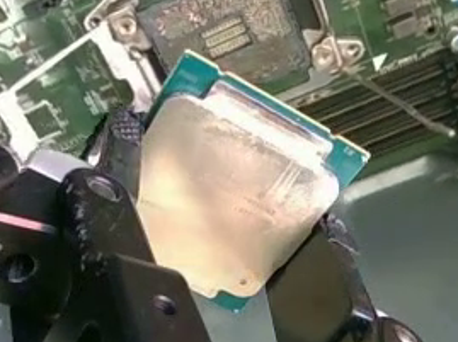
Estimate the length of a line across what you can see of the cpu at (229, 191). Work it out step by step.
Actual size ≈ 4.2 cm
Opposite edges: (141, 140), (307, 236)
Apparent size = √((307 - 141)² + (236 - 140)²) = 192 px
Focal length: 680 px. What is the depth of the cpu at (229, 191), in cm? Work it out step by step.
Distance = focal length × actual size / apparent size = 680 × 4.2 / 192 = 14.9 cm
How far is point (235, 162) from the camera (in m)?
0.138
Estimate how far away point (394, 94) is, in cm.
29.5
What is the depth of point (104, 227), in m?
0.103
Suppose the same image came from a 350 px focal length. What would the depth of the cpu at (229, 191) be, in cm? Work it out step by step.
Distance = focal length × actual size / apparent size = 350 × 4.2 / 192 = 7.7 cm
